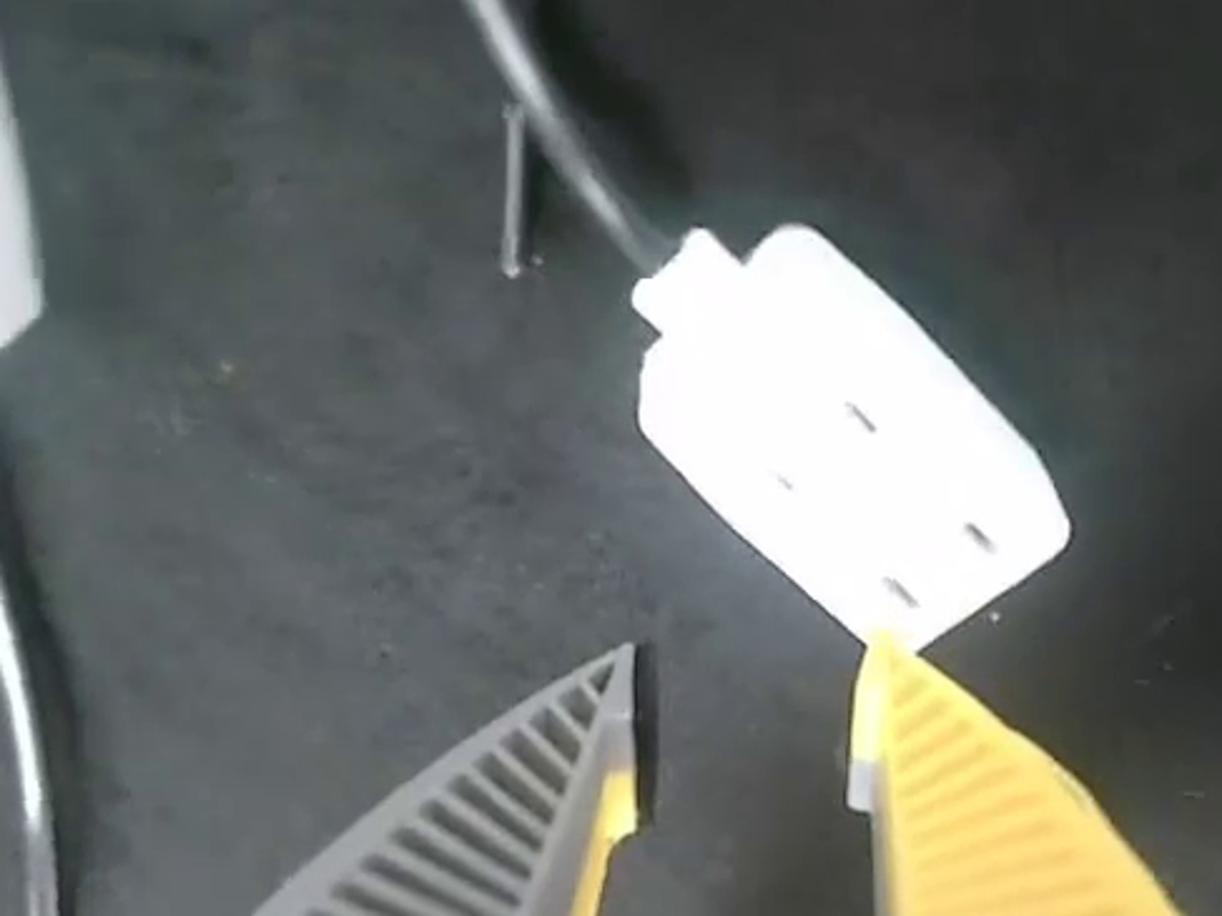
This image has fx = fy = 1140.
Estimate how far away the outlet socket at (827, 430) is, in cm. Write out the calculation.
Actual size ≈ 5.9 cm
Opposite edges: (670, 261), (988, 602)
Size in pixels = √((988 - 670)² + (602 - 261)²) = 466 px
Distance from the camera = focal length × actual size / size in pixels = 1140 × 5.9 / 466 = 14.4 cm
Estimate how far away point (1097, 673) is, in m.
0.171
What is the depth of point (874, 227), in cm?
13.8
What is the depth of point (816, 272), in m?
0.131
